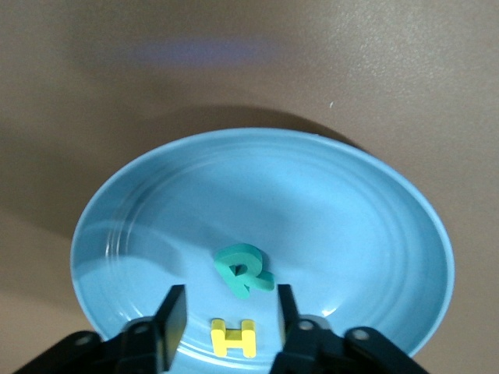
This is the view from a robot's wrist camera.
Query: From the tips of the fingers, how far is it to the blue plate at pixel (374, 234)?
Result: 8.4 cm.
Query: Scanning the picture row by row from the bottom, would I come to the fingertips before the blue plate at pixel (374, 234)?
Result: Yes.
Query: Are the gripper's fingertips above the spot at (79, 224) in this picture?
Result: No.
